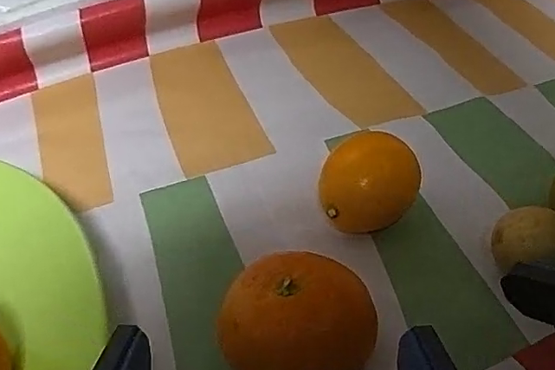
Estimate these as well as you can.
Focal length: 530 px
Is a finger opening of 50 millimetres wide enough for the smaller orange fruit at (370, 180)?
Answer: yes
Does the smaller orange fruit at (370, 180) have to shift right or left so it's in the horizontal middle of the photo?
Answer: left
